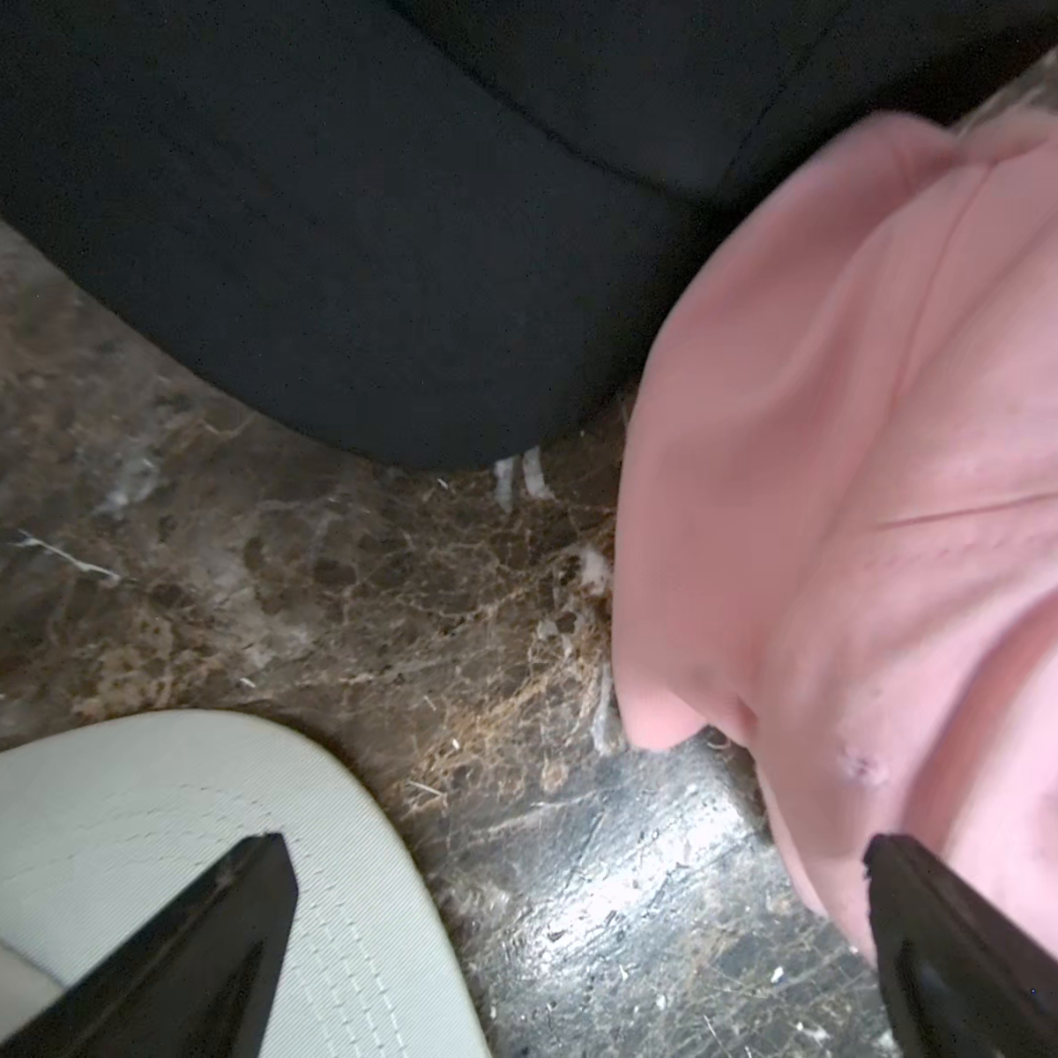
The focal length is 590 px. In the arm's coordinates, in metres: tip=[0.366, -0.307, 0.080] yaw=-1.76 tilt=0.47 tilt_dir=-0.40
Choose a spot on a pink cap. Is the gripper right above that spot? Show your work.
Pink cap: at (1025, 516)
Going straight down, the gripper lands at: (549, 722)
Error right in the picture: about 0.060 m
Error up in the picture: about 0.051 m
Picture right, in the arm's axes = (cos(yaw), sin(yaw)) = (cos(-1.76), sin(-1.76)) = (-0.188, -0.982)
Picture up, in the arm's axes = (-sin(yaw), cos(yaw)) = (0.982, -0.188)
Move = error right * picture right + error up * picture up = 0.060 * (-0.188, -0.982) + 0.051 * (0.982, -0.188) = (0.039, -0.069) m
Goal = tip + move = (0.366, -0.307) + (0.039, -0.069) = (0.405, -0.376) m
Distance to move = sqrt(0.039^2 + (-0.069)^2) = 0.079 m
Lined up (within 0.02 m)? 0.079 >= 0.02, so no
